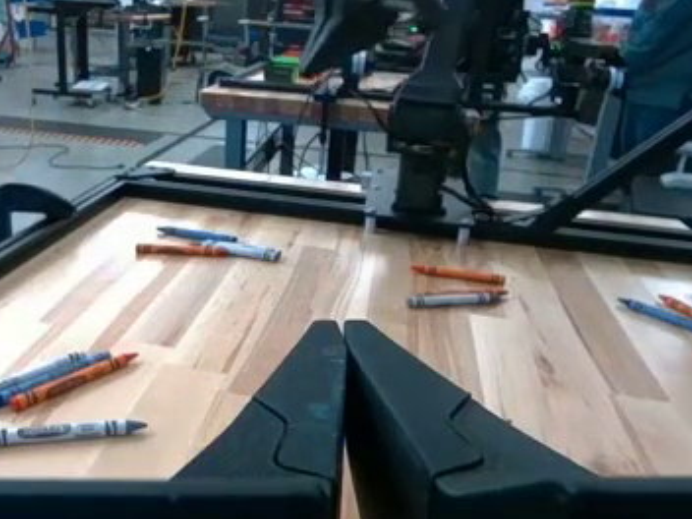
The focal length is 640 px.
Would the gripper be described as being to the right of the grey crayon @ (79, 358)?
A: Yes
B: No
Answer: A
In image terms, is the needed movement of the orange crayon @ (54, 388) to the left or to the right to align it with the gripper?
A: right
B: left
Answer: A
